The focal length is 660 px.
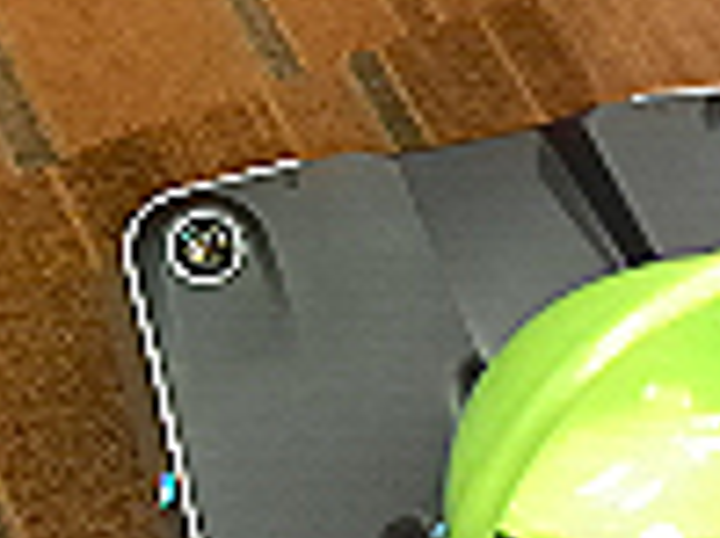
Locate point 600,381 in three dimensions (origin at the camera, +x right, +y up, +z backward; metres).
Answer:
(0.055, -0.026, -0.155)

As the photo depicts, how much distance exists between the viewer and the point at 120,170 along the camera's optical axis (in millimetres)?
744

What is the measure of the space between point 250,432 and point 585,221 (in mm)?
353

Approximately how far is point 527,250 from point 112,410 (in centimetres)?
44.2

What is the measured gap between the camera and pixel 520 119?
94.1cm

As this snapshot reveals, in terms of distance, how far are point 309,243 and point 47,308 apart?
351 millimetres

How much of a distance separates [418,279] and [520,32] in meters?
0.63

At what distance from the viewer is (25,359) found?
0.66 metres

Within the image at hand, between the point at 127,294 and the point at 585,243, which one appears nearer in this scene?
the point at 127,294

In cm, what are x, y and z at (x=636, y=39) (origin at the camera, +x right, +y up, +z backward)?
(43.3, 36.1, -105.6)

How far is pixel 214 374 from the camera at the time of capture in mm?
447

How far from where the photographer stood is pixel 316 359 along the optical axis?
18.47 inches

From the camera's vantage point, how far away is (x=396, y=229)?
516 mm

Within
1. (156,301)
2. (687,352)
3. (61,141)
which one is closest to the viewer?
(687,352)

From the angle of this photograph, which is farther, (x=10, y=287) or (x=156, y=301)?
(x=10, y=287)

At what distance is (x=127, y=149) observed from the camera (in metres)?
0.75

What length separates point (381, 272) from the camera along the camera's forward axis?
50.3 cm
